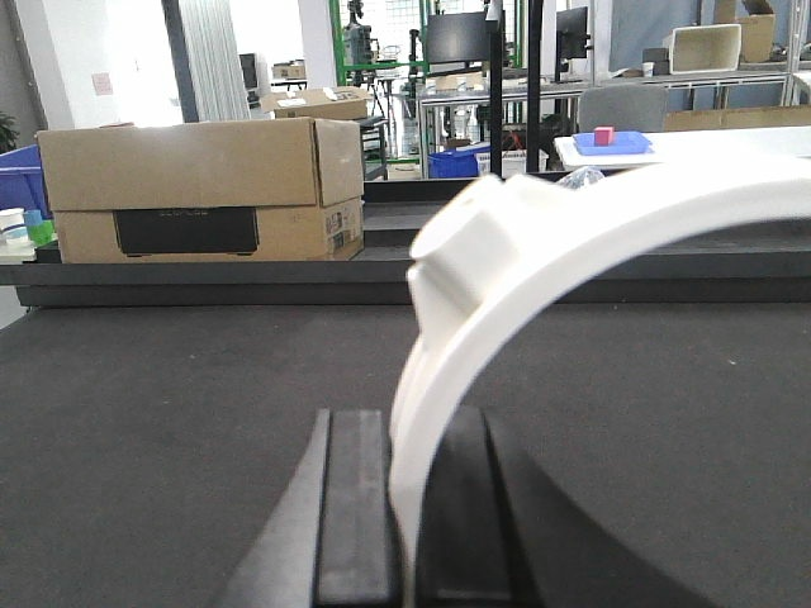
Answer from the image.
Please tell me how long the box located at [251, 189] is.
Around 0.51m
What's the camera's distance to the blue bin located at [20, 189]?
Around 1.63m
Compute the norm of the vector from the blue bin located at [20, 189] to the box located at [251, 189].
Around 1.01m
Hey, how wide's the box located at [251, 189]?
Around 0.21m
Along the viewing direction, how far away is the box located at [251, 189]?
Around 0.96m
